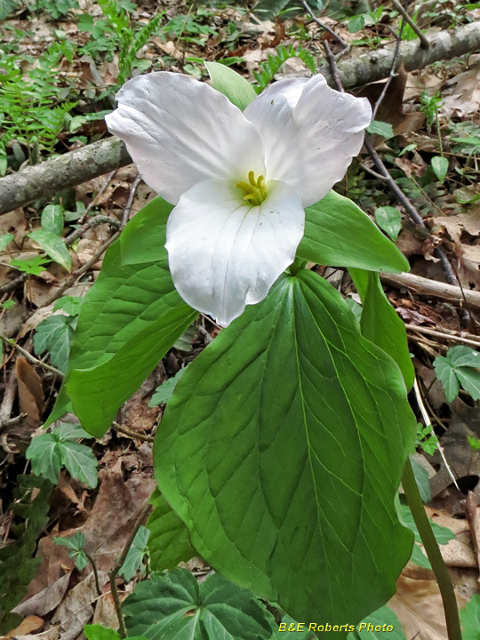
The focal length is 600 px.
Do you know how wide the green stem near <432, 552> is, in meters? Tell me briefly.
About 0.005 m.

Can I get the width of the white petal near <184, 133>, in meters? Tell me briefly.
Looks like 0.041 m.

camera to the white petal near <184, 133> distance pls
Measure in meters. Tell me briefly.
Close to 0.208 m.

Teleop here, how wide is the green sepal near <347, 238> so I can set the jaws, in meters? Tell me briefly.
Somewhere near 0.022 m.

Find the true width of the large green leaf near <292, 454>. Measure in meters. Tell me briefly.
Probably around 0.097 m.

